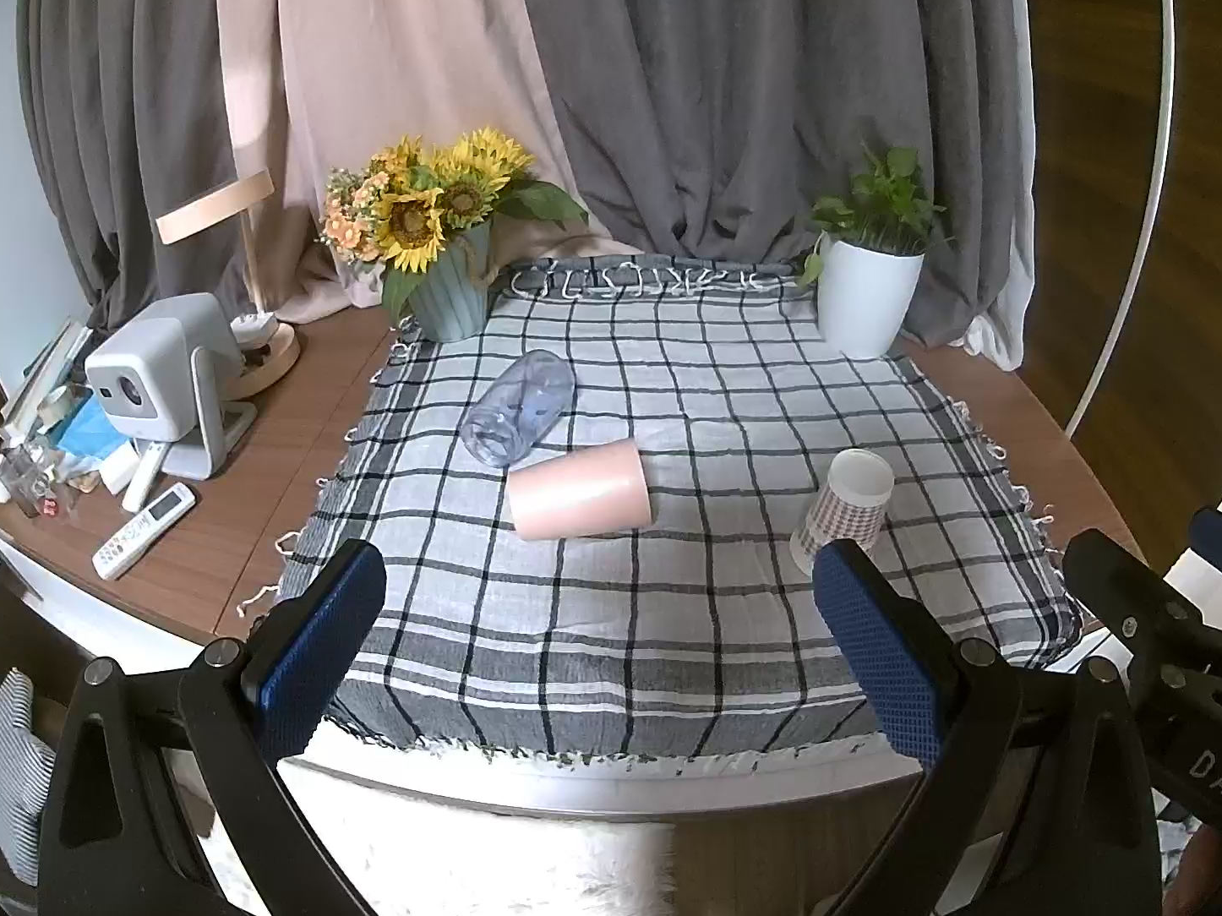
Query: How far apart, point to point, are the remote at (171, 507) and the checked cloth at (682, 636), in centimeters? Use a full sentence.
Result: From the remote at (171, 507) to the checked cloth at (682, 636) it is 55.3 centimeters.
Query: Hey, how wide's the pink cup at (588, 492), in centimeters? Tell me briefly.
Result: Measured across, the pink cup at (588, 492) comes to 6.7 centimeters.
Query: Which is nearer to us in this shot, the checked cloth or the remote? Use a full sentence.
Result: The nearer to the camera, of the checked cloth and the remote, is the checked cloth.
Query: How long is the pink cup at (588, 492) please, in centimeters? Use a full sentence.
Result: The longest side of the pink cup at (588, 492) is approximately 10.8 centimeters.
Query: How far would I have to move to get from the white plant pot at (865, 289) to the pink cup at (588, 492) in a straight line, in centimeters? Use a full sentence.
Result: The segment joining the white plant pot at (865, 289) and the pink cup at (588, 492) has a length of 42.9 centimeters.
